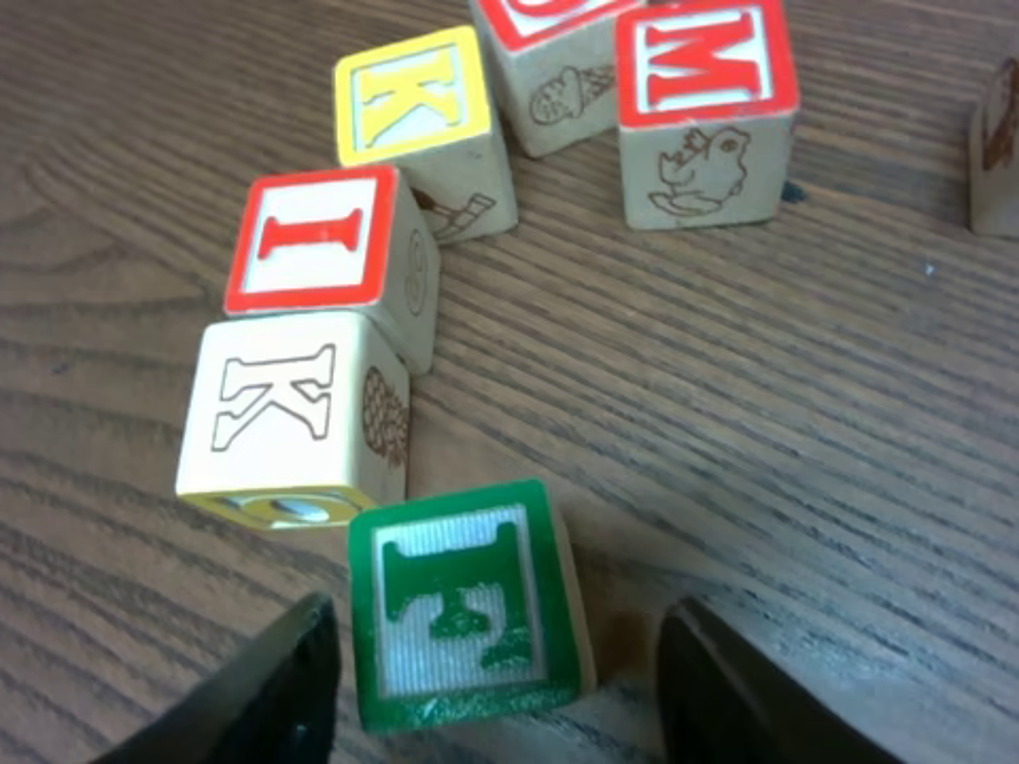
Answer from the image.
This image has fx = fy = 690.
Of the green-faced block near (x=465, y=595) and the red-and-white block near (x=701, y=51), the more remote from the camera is the red-and-white block.
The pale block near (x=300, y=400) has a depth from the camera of 110 mm.
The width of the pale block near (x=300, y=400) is 37 mm.
